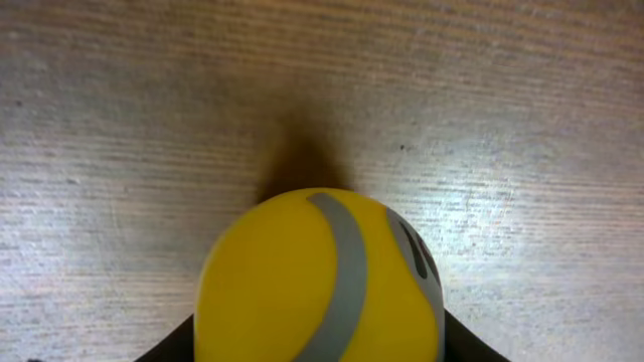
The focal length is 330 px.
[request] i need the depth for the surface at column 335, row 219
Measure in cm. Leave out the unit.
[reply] 6.7
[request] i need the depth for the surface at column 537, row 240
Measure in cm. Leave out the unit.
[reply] 12.0
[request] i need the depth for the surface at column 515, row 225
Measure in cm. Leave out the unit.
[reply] 11.5
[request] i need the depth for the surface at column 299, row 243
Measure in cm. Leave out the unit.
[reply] 6.3
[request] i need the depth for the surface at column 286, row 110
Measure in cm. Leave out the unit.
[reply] 8.4
